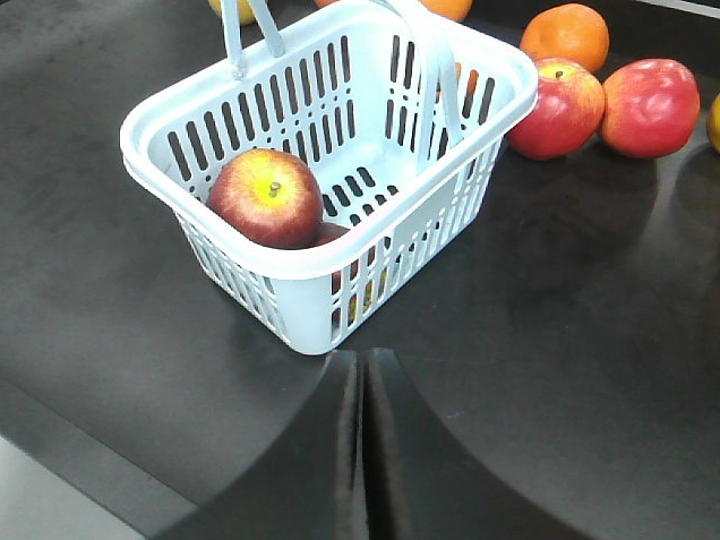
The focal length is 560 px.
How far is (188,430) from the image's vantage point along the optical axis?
391mm

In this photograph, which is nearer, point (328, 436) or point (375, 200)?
point (328, 436)

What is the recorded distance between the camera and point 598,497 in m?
0.36

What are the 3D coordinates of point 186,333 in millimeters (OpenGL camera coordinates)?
(-136, -50, -441)

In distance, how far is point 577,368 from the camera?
0.42m

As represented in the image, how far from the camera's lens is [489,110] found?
1.467 ft

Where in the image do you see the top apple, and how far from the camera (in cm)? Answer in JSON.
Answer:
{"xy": [265, 197], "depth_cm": 34.5}

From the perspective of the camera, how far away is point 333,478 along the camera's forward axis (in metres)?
0.07

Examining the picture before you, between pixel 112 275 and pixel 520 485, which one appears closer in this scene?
pixel 520 485

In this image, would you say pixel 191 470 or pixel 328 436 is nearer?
pixel 328 436

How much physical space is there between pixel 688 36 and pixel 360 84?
0.40m

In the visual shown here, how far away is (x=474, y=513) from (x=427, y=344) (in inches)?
14.57

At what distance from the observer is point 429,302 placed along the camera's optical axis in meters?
0.45

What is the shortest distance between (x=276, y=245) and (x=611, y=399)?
0.26 m

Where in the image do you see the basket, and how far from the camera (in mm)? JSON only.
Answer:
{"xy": [337, 265], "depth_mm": 300}

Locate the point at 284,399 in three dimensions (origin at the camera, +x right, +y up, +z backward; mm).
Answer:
(-55, -94, -408)

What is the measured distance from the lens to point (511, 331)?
440mm

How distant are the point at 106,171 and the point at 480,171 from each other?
38.2 cm

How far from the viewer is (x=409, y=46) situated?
47.9 cm
